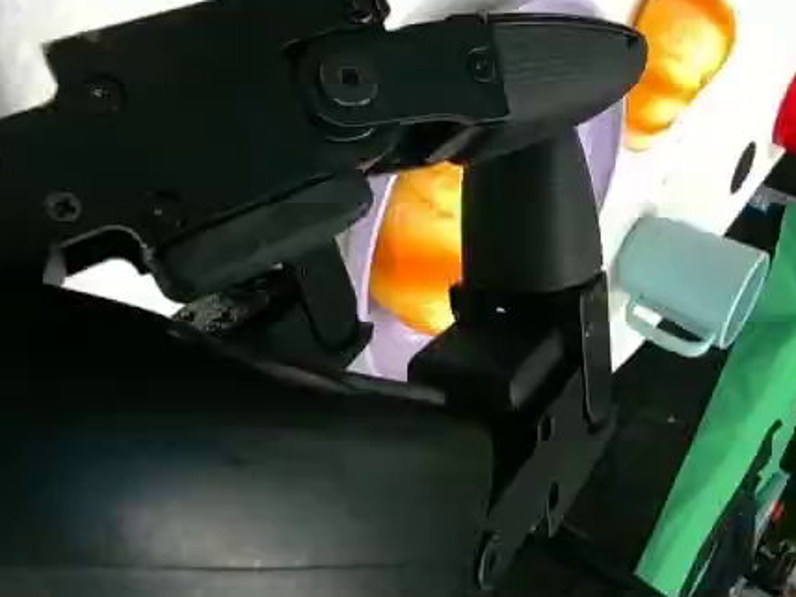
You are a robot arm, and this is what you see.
Q1. Any idea how wide the mug at (690,283) is? Roughly is fine.
A1. The mug at (690,283): about 11 cm.

Q2. How far is the mug at (690,283) to the plate bread at (415,235)? Roughly is fine.
A2. Straight line: 30 cm.

Q3. I want to know how far the plate bread at (415,235) is from the camera. Roughly is fine.
A3. It's roughly 28 cm from the lens.

